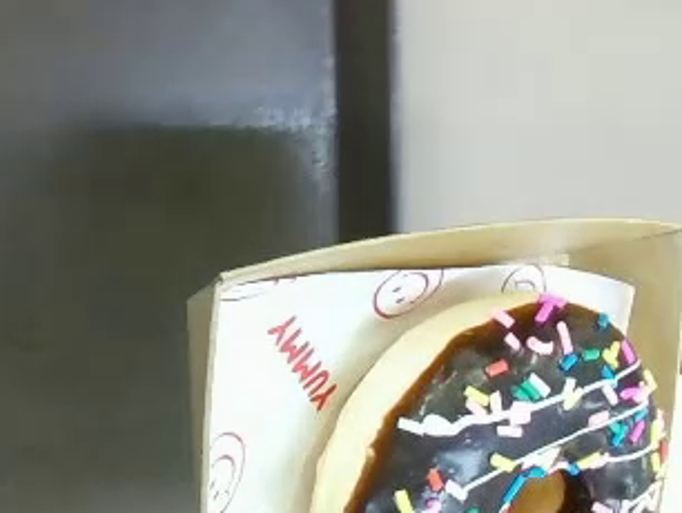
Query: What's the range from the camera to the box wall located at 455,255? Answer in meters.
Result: 0.159
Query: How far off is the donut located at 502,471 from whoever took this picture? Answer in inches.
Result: 6.1
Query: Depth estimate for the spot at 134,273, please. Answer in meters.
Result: 0.309
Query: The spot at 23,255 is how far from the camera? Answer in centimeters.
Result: 29.6
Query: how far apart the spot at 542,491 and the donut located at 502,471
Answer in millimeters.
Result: 22
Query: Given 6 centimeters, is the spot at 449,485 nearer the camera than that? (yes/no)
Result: no
